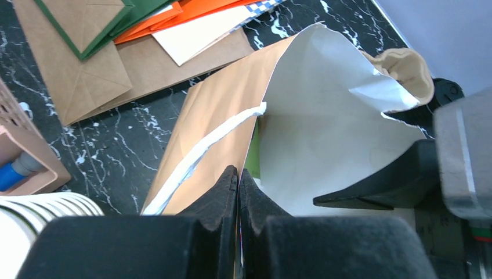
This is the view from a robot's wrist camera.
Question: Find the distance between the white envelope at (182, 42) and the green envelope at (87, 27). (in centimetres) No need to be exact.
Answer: 13

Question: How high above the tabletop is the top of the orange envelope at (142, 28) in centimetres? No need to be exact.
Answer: 7

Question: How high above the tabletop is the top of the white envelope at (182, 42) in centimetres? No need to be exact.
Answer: 5

